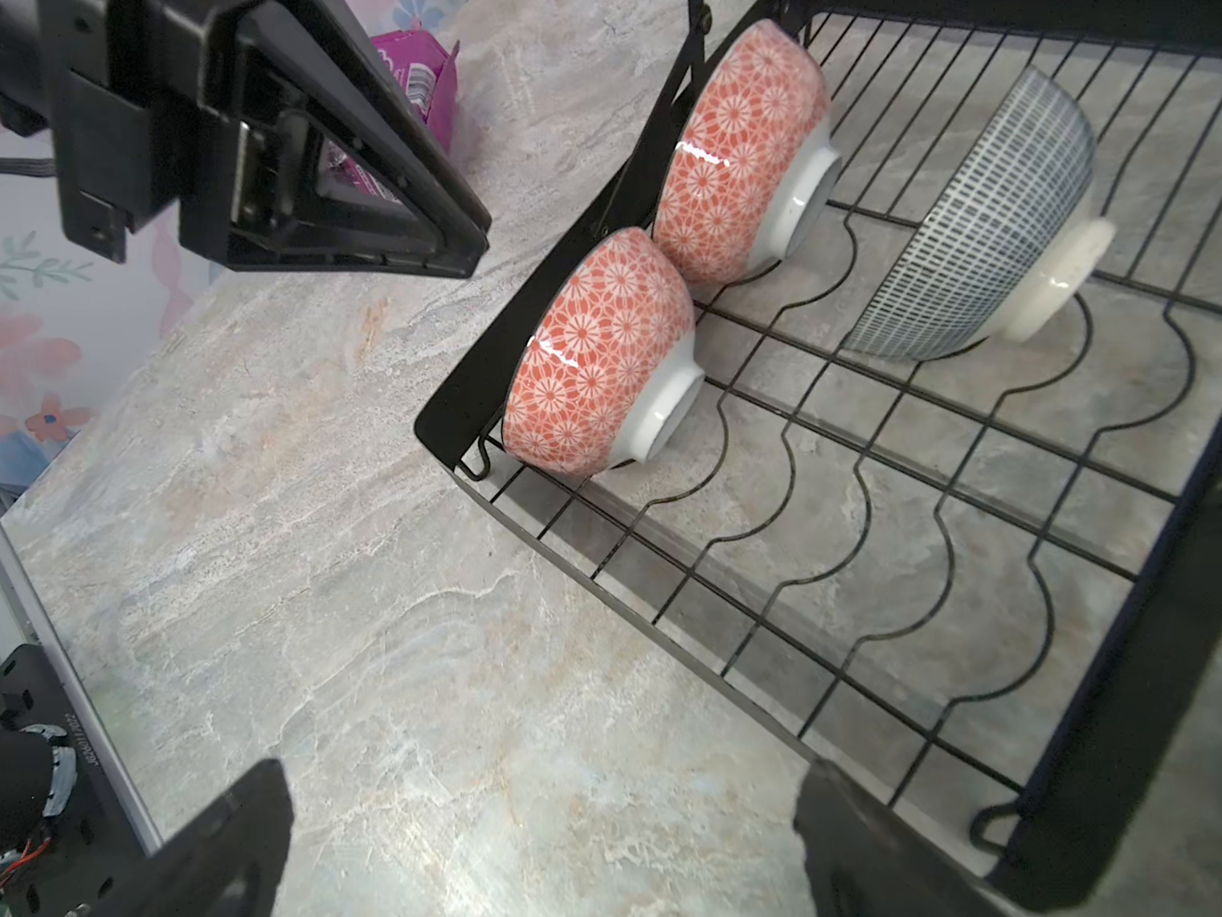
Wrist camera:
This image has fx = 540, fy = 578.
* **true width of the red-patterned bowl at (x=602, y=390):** 2.9 in.
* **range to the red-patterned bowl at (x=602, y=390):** 8.9 in.
